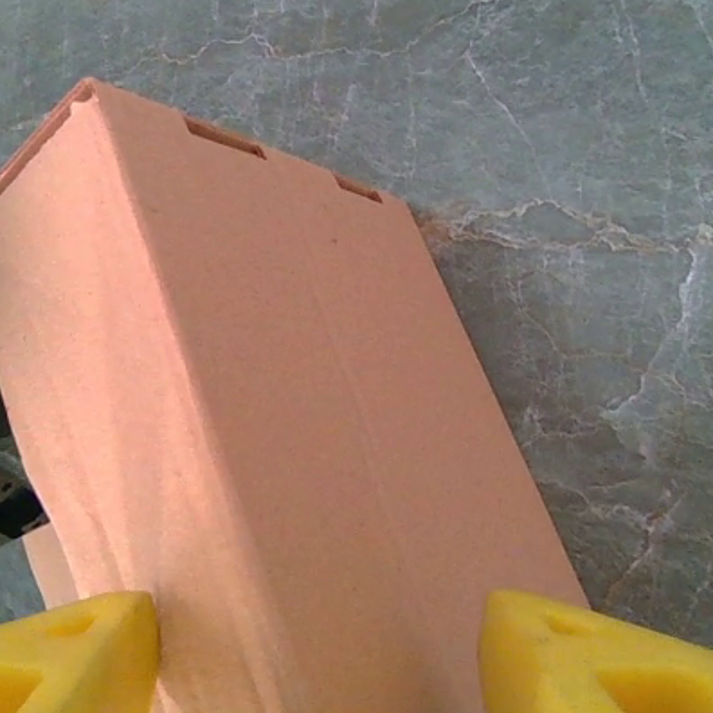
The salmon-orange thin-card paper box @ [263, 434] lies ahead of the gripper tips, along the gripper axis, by 1.2 centimetres.
